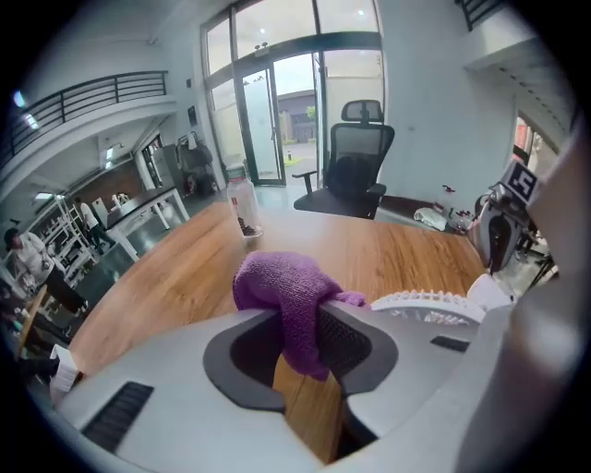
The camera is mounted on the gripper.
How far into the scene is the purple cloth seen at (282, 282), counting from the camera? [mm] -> Looks like 91 mm.
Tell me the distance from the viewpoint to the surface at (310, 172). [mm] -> It's roughly 1067 mm from the lens.
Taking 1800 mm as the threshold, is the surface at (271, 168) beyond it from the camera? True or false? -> True.
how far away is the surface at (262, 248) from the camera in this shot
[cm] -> The camera is 32.4 cm from the surface at (262, 248).
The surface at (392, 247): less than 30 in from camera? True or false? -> True.
